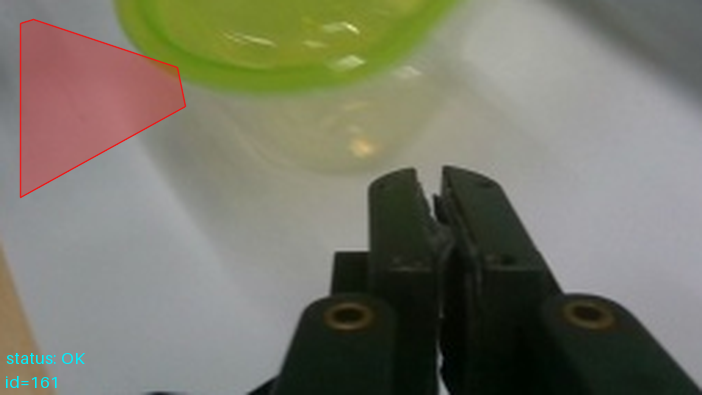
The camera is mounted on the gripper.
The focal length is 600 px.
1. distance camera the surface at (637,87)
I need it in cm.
18.9 centimeters
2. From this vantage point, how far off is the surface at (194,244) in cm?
19.5 centimeters
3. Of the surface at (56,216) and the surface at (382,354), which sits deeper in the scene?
The surface at (56,216)
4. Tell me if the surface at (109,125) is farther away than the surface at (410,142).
Yes
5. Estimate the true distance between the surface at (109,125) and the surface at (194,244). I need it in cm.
6.6 centimeters
